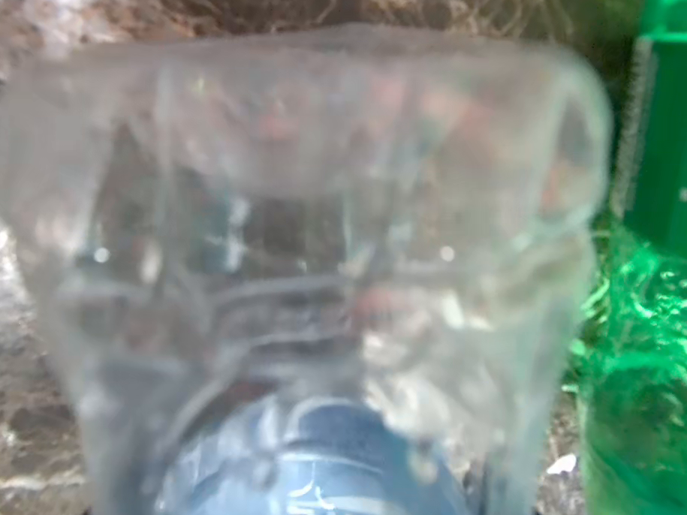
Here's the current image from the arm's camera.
Operator: I want to know how far the surface at [660, 492] is from the camera. Measure in inches.
Robot: 4.0
Operator: I need to know which of the surface at [252, 42] and the surface at [613, 28] is farther from the camera.
Robot: surface at [613, 28]
Operator: What distance separates the surface at [604, 424] from the camera in inches?
Robot: 4.4
Operator: The surface at [29, 399] is how far from the surface at [604, 424] in inches?
Robot: 4.5
Operator: Estimate the real-world distance between the surface at [613, 28] and the surface at [252, 42]. Measure in inches.
Robot: 3.0
Operator: Distance of the surface at [29, 399] from the lens in inches?
Robot: 4.0
Operator: Report the depth value at the surface at [631, 452]. Measure in inches.
Robot: 4.1
Operator: What's the spatial distance between the surface at [652, 50] and the surface at [660, 492] in inches?
Robot: 2.9
